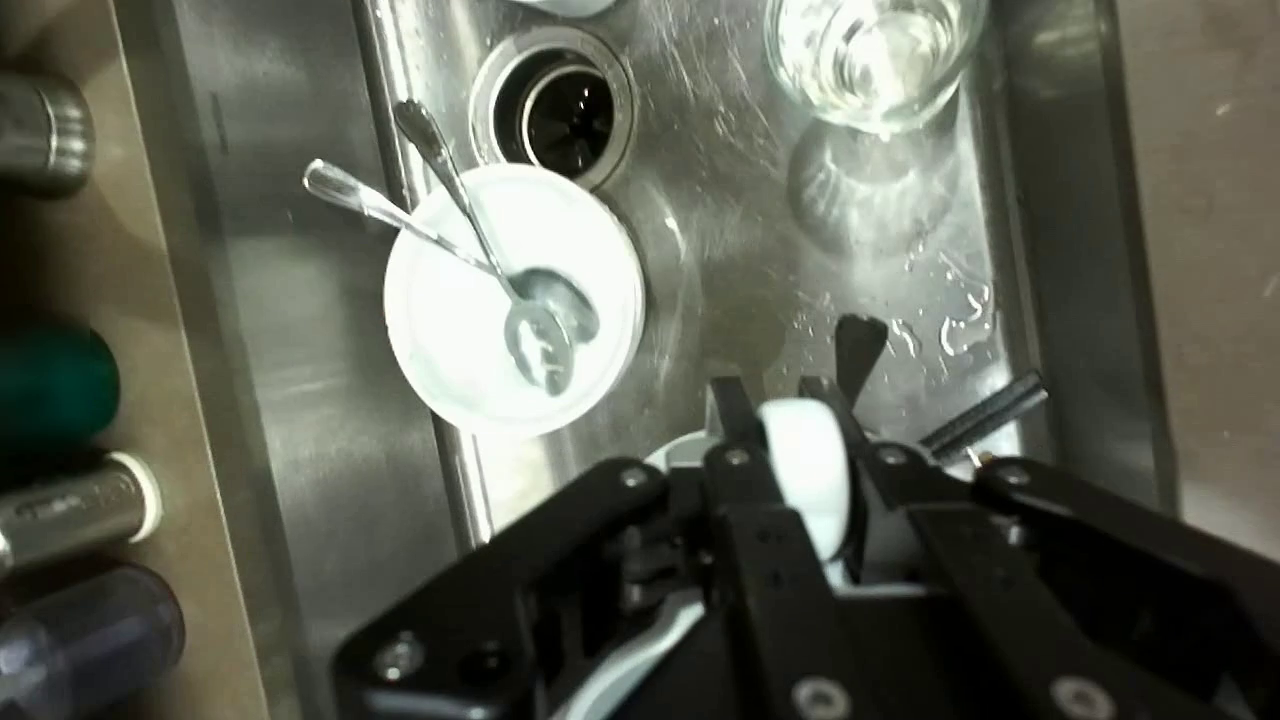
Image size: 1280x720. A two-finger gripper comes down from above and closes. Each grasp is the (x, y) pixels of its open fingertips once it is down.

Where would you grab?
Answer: [[818, 340], [912, 354]]

